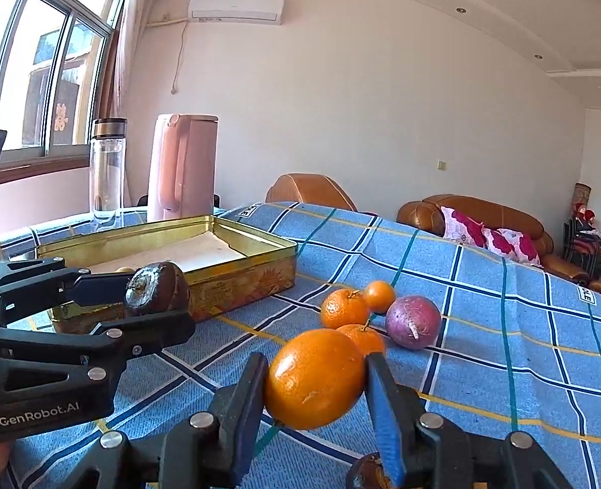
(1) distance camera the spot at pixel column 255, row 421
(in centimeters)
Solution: 8.6 centimeters.
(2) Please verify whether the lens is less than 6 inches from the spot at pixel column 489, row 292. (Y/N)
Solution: N.
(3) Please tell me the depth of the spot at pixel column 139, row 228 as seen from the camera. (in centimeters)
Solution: 39.2 centimeters.
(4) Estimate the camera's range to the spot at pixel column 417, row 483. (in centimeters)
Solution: 5.5 centimeters.
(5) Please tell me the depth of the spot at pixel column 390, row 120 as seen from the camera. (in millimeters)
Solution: 2579 millimeters.
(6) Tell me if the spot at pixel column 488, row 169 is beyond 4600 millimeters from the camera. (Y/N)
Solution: N.
